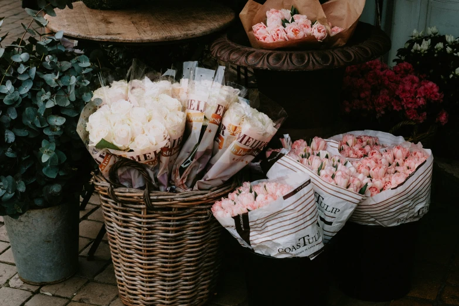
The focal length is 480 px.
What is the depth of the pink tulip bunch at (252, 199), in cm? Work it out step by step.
Edge pixels: (211, 211), (288, 184)
Physical span ~ 33.9 cm
Apparent span = sqrt((288 - 211)**2 + (211 - 184)**2) = 82 px
Distance = focal length * physical span / apparent span = 480 * 33.9 / 82 = 198.4 cm
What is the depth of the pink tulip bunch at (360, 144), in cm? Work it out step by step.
Edge pixels: (339, 143), (382, 147)
Physical span ~ 22.3 cm
Apparent span = sqrt((382 - 339)**2 + (147 - 143)**2) = 43 px
Distance = focal length * physical span / apparent span = 480 * 22.3 / 43 = 248.9 cm
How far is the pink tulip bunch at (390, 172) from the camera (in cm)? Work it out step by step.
Edge pixels: (358, 172), (420, 143)
Physical span ~ 31.9 cm
Apparent span = sqrt((420 - 358)**2 + (172 - 143)**2) = 68 px
Distance = focal length * physical span / apparent span = 480 * 31.9 / 68 = 225.2 cm
